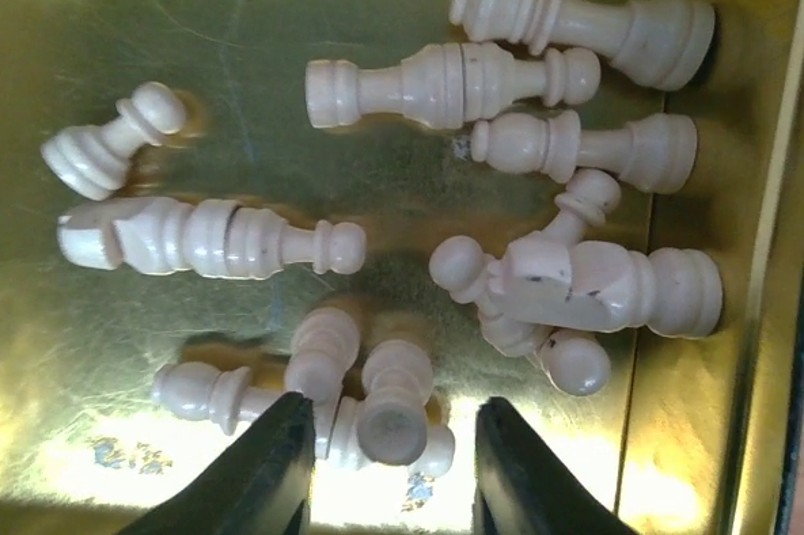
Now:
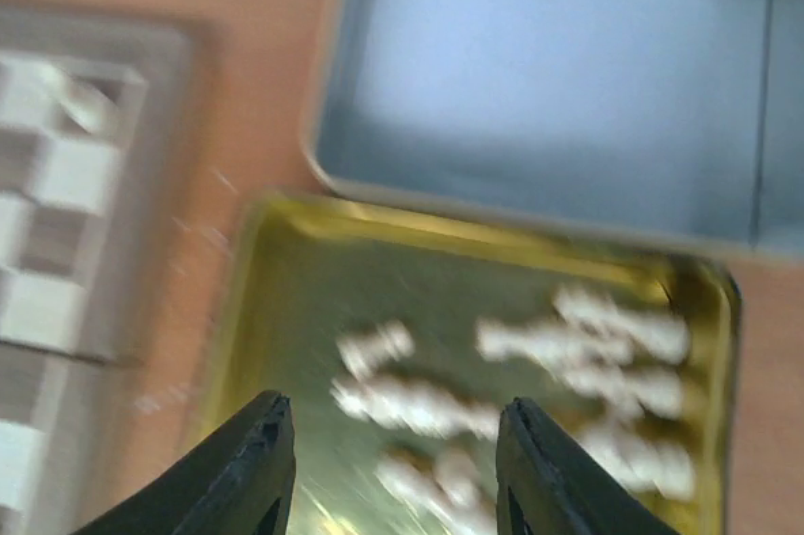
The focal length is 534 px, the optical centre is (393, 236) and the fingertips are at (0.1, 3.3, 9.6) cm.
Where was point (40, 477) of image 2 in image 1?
out of view
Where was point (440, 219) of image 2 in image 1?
out of view
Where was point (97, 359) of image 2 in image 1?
out of view
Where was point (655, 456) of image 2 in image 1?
[642, 272]
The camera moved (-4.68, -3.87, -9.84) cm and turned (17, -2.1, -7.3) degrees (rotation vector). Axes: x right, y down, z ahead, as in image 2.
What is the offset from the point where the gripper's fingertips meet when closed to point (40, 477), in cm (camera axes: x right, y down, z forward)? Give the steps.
Same point in image 1: out of view, so can't triangulate
Depth by eye ≈ 20.2 cm
Right of the camera ≈ -13.6 cm
Down from the camera ≈ 9.3 cm
Offset = (right, down, depth) - fingertips = (-13.6, 9.3, 20.2) - (0.1, 3.3, 9.6) = (-13.7, 6.0, 10.6) cm
Would closing now pinch that exact spot? no
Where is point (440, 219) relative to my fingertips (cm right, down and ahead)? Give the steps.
Same point in image 1: out of view, so can't triangulate
Depth by eye ≈ 18.3 cm
Right of the camera = (x - centre x) * depth / focal length = (440 - 393) * 18.3 / 534 = 1.6 cm
Down from the camera = (y - centre y) * depth / focal length = (219 - 236) * 18.3 / 534 = -0.6 cm
Offset = (right, down, depth) - fingertips = (1.6, -0.6, 18.3) - (0.1, 3.3, 9.6) = (1.5, -3.9, 8.7) cm
Would closing now pinch that exact spot? no
